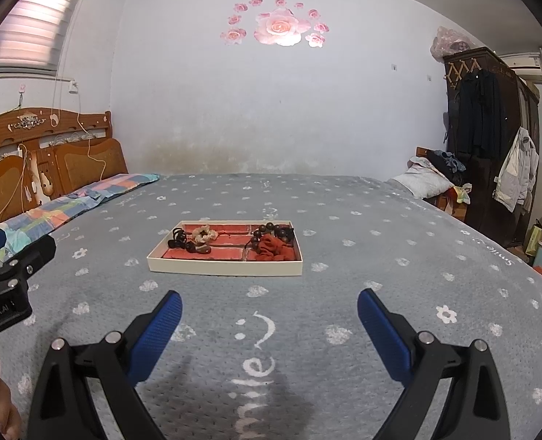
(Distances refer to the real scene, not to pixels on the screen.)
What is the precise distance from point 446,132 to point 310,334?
7.574 ft

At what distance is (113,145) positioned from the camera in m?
1.44

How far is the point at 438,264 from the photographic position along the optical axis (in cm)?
44.8

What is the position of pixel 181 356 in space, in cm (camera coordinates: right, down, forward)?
(-11.4, 17.5, 23.3)

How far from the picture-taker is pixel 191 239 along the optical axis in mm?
600

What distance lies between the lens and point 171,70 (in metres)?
1.39

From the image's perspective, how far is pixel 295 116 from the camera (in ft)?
5.13

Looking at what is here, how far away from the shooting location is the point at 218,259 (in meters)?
0.50

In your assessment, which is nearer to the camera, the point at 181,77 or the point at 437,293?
the point at 437,293

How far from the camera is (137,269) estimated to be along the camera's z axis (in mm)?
436

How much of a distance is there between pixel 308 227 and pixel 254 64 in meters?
1.43

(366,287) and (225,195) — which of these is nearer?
(366,287)

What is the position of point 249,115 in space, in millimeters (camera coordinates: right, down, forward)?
(-156, -786, 1552)

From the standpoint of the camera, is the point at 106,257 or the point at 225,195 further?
the point at 225,195

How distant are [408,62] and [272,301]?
7.267 feet

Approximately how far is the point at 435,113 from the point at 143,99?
2.59m

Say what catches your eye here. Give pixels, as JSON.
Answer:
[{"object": "bead string", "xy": [270, 227]}]

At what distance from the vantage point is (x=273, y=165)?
168.9 centimetres
